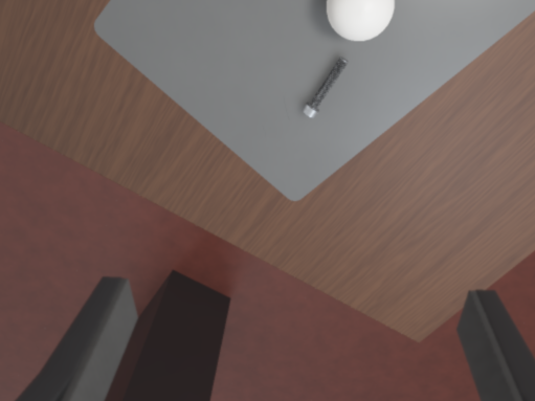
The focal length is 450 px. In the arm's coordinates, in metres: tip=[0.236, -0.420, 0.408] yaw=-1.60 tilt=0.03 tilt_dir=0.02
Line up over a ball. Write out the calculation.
Ball: pixel (360, 4)
Where the gripper would land: (305, 15)
Error right in the picture ~ 0.042 m
Error up in the picture ~ 0.019 m
Picture right, in the arm's axes = (cos(yaw), sin(yaw)) = (cos(-1.60), sin(-1.60)) = (-0.029, -1.000)
Picture up, in the arm's axes = (-sin(yaw), cos(yaw)) = (1.000, -0.029)
Move = error right * picture right + error up * picture up = 0.042 * (-0.029, -1.000) + 0.019 * (1.000, -0.029) = (0.018, -0.043) m
Goal = tip + move = (0.236, -0.420) + (0.018, -0.043) = (0.254, -0.463) m
Distance to move = sqrt(0.018**2 + (-0.043)**2) = 0.047 m
Lined up already (within 0.02 m)? 0.047 >= 0.02, so no
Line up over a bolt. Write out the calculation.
Bolt: pixel (325, 88)
Where the gripper would land: (305, 15)
Error right in the picture ~ 0.021 m
Error up in the picture ~ -0.065 m
Picture right, in the arm's axes = (cos(yaw), sin(yaw)) = (cos(-1.60), sin(-1.60)) = (-0.029, -1.000)
Picture up, in the arm's axes = (-sin(yaw), cos(yaw)) = (1.000, -0.029)
Move = error right * picture right + error up * picture up = 0.021 * (-0.029, -1.000) + (-0.065) * (1.000, -0.029) = (-0.066, -0.019) m
Goal = tip + move = (0.236, -0.420) + (-0.066, -0.019) = (0.170, -0.439) m
Distance to move = sqrt((-0.066)**2 + (-0.019)**2) = 0.069 m
Lined up already (within 0.02 m)? 0.069 >= 0.02, so no
